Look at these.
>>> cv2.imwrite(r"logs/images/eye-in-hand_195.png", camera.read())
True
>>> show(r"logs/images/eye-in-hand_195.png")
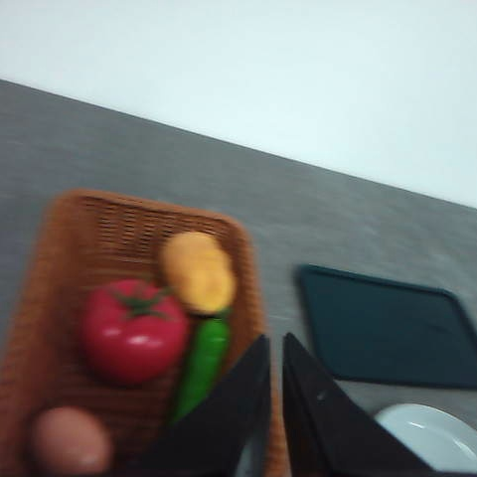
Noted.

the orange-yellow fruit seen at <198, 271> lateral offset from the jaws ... Left by 7.5 centimetres
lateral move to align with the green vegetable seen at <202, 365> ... Left by 6.4 centimetres
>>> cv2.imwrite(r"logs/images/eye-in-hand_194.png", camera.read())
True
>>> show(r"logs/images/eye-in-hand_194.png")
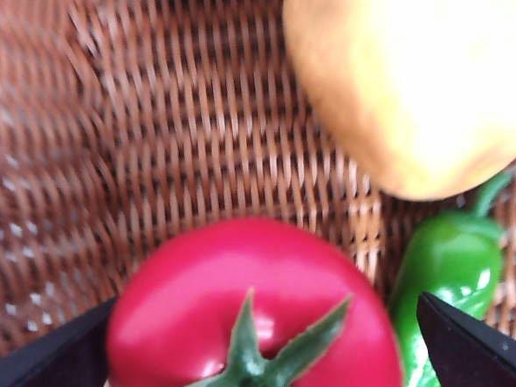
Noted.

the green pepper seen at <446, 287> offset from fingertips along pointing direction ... 1.2 centimetres
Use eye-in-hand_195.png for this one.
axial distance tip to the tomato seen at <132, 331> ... 18.9 centimetres
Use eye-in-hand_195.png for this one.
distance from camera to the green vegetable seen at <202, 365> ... 38.4 centimetres
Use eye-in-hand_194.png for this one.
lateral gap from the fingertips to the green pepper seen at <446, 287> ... Right by 5.8 centimetres
